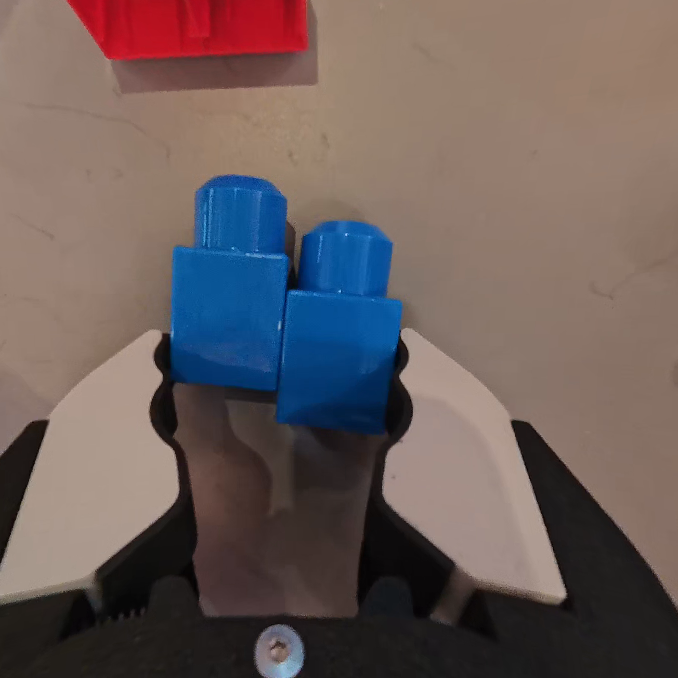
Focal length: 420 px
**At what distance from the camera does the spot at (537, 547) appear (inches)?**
2.6 in.

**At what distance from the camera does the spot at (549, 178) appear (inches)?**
5.7 in.

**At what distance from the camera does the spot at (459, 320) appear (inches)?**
5.9 in.

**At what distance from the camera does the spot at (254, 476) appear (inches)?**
5.9 in.

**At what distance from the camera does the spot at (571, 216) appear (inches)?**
5.8 in.

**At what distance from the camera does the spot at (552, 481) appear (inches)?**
3.1 in.

